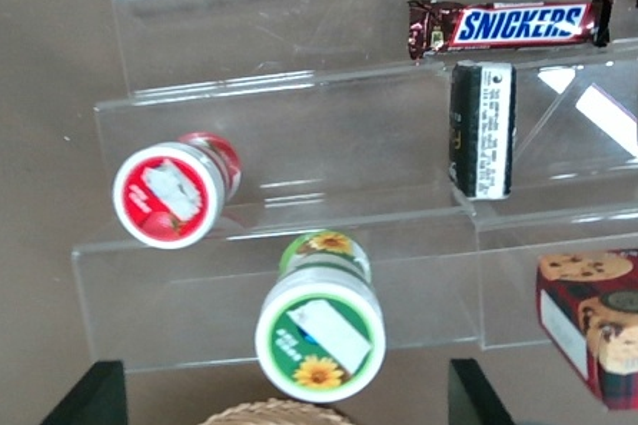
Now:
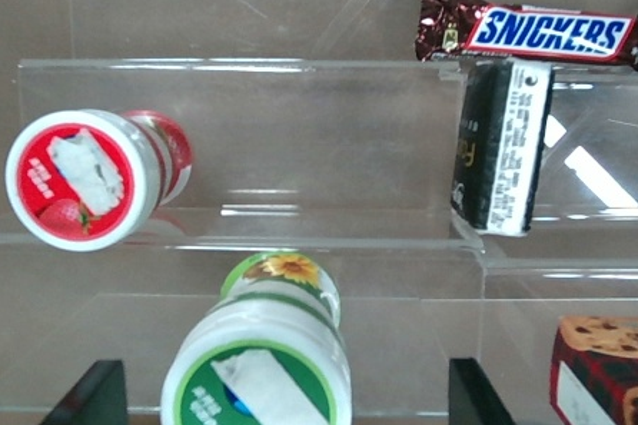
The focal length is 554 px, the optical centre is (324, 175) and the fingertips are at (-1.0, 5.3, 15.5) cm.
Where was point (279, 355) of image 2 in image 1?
[331, 302]
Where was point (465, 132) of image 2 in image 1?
[453, 122]
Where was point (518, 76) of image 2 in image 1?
[487, 77]
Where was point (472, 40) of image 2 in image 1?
[455, 38]
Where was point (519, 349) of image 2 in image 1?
[515, 285]
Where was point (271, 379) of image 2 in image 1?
[328, 319]
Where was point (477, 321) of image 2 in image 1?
[476, 268]
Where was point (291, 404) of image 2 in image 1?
[343, 333]
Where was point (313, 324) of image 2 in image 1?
[352, 280]
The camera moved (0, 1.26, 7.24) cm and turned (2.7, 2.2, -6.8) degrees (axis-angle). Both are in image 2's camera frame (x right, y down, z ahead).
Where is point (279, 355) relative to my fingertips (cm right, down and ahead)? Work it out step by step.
In image 1: (331, 302)
Lens distortion: small
Without the rotation = (331, 302) rotated by (-2.7, -2.2, 6.8) degrees = (293, 329)
Parallax in y = 329 - 355 = -26 px
Pixels from centre = 329 - 175 = 154 px
Depth = (focal length * move down - pixels from centre * move ahead) / parallax = (554 * 1.26 - 154 * 7.24) / (-26) = (698.04 - 1114.96) / (-26) = -416.92 / (-26) = 16.0 cm
Right of the camera = (x - centre x) * depth / focal length = (279 - 324) * 16.0 / 554 = -1.3 cm
Down from the camera = (y - centre y) * depth / focal length = (355 - 175) * 16.0 / 554 = 5.2 cm
Offset = (right, down, depth) - fingertips = (-1.3, 5.2, 16.0) - (-1.0, 5.3, 15.5) = (-0.3, -0.1, 0.5) cm
Between the fingers? yes
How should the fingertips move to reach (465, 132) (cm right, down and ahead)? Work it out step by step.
In image 1: (453, 122)
Lens distortion: small
Without the rotation = (453, 122) rotated by (-2.7, -2.2, 6.8) degrees = (434, 163)
Parallax in x = 434 - 465 = -31 px
Pixels from centre = 434 - 324 = 110 px
Depth = (focal length * move right - pixels from centre * move ahead) / parallax = (554 * 0 - 110 * 7.24) / (-31) = (0 - 796.4) / (-31) = -796.4 / (-31) = 25.7 cm
Right of the camera = (x - centre x) * depth / focal length = (465 - 324) * 25.7 / 554 = 6.5 cm
Down from the camera = (y - centre y) * depth / focal length = (132 - 175) * 25.7 / 554 = -2.0 cm
Offset = (right, down, depth) - fingertips = (6.5, -2.0, 25.7) - (-1.0, 5.3, 15.5) = (7.5, -7.3, 10.2) cm
Between the fingers? no
